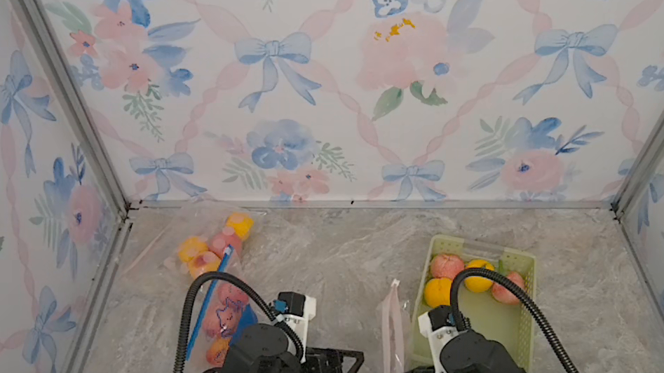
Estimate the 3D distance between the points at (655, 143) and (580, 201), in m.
0.208
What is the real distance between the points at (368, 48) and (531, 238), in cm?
54.8
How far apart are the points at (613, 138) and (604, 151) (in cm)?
3.3
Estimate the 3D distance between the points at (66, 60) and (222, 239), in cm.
43.6
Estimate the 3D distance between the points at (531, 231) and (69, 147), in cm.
100.1
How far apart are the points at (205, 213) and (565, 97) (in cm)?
78.9
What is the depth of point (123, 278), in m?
1.097
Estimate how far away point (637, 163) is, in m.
1.156
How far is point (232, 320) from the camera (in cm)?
91.9
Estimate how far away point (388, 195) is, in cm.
124.7
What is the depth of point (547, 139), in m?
1.129
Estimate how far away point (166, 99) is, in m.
1.048
